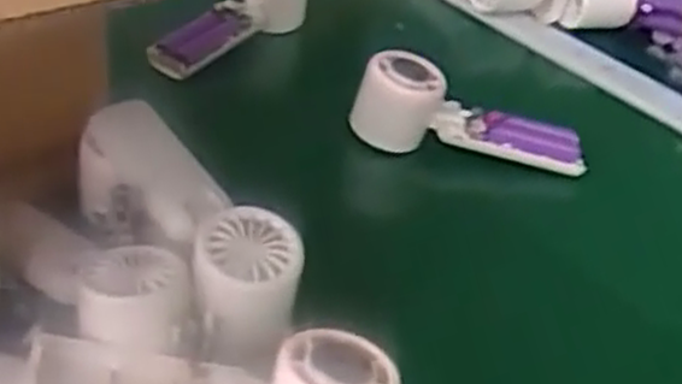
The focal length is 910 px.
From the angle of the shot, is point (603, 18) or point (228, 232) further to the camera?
point (603, 18)

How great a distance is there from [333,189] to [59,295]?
0.841 feet

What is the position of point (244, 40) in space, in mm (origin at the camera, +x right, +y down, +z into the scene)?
(-79, -123, 731)

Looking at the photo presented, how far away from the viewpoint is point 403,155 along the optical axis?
670mm

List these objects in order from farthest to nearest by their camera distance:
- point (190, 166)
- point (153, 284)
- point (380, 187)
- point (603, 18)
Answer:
point (603, 18), point (380, 187), point (190, 166), point (153, 284)

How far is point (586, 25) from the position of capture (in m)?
0.854

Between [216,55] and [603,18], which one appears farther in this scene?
[603,18]

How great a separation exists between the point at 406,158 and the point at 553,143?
0.102 meters

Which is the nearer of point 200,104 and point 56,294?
point 56,294

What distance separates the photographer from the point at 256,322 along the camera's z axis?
0.463 meters

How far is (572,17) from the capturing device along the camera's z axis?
850 mm

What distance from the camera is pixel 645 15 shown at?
0.825m

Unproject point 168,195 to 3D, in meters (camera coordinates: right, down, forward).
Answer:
(-0.096, 0.002, 0.502)

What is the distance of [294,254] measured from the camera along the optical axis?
1.509 ft

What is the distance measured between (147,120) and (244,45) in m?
0.226

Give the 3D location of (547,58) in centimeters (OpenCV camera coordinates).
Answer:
(18.0, -11.8, 82.3)

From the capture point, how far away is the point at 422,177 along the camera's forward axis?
2.214ft

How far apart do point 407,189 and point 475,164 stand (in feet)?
0.168

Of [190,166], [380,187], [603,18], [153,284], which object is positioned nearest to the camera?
[153,284]

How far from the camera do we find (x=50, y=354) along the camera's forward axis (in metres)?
0.414

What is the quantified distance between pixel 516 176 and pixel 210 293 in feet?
1.011

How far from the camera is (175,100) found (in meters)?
0.722

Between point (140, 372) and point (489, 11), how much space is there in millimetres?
544
